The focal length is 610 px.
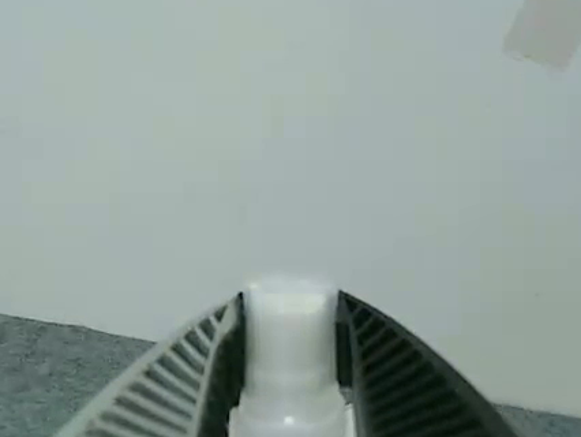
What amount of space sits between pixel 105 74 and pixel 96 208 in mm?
127

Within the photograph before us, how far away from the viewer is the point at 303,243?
60.3 centimetres

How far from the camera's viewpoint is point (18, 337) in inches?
22.62

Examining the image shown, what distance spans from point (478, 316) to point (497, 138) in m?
0.200

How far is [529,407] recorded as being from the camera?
0.700 meters

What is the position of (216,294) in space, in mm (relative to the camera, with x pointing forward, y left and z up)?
(628, 75, -77)

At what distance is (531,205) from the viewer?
578 mm

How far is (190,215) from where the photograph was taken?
0.588 meters

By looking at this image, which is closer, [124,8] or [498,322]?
[124,8]

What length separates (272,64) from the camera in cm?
51.9

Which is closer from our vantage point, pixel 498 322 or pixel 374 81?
pixel 374 81

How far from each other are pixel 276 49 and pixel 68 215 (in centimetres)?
24.8

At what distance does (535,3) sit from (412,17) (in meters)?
0.099

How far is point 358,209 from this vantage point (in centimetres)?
58.4

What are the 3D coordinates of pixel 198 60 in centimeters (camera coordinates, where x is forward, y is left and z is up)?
(51.9, 7.7, 13.2)

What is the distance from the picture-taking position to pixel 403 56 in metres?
0.512

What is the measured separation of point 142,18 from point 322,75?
153mm

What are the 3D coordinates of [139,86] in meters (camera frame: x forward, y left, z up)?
(0.531, 0.128, 0.112)

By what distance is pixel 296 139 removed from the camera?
551 millimetres

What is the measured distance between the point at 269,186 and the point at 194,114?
95mm
